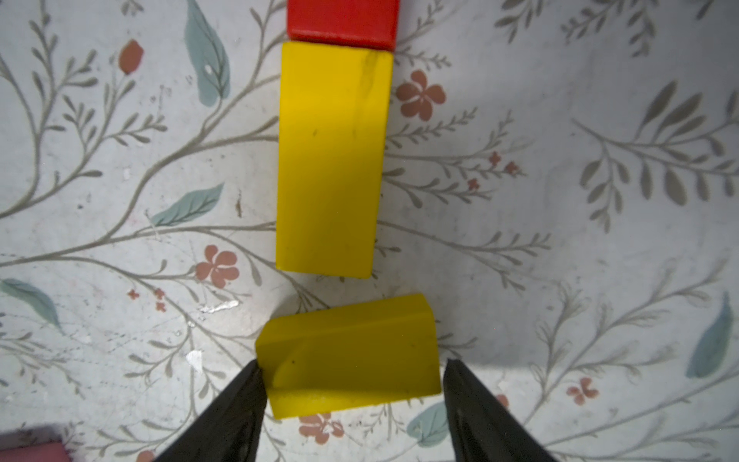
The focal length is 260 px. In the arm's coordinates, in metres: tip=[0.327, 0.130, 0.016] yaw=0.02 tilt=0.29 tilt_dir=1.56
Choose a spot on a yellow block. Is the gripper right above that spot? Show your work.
Yellow block: at (355, 355)
Where the gripper would land: (360, 374)
Gap right in the image ~ -0.002 m
Gap up in the image ~ 0.013 m
Image right, in the arm's axes = (cos(yaw), sin(yaw)) = (cos(0.02), sin(0.02)) = (1.000, 0.020)
Image up, in the arm's axes = (-sin(yaw), cos(yaw)) = (-0.020, 1.000)
Move = gap right * image right + gap up * image up = -0.002 * (1.000, 0.020) + 0.013 * (-0.020, 1.000) = (-0.002, 0.013) m
Goal = tip + move = (0.327, 0.130) + (-0.002, 0.013) = (0.325, 0.143) m
Distance to move = sqrt((-0.002)**2 + 0.013**2) = 0.013 m
Lined up (within 0.02 m)? 0.013 < 0.02, so yes
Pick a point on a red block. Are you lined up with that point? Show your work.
Red block: at (355, 23)
Where the gripper would land: (360, 374)
Gap right in the image ~ -0.002 m
Gap up in the image ~ 0.103 m
Image right, in the arm's axes = (cos(yaw), sin(yaw)) = (cos(0.02), sin(0.02)) = (1.000, 0.020)
Image up, in the arm's axes = (-sin(yaw), cos(yaw)) = (-0.020, 1.000)
Move = gap right * image right + gap up * image up = -0.002 * (1.000, 0.020) + 0.103 * (-0.020, 1.000) = (-0.004, 0.103) m
Goal = tip + move = (0.327, 0.130) + (-0.004, 0.103) = (0.323, 0.233) m
Distance to move = sqrt((-0.004)**2 + 0.103**2) = 0.103 m
Lined up (within 0.02 m)? 0.103 >= 0.02, so no
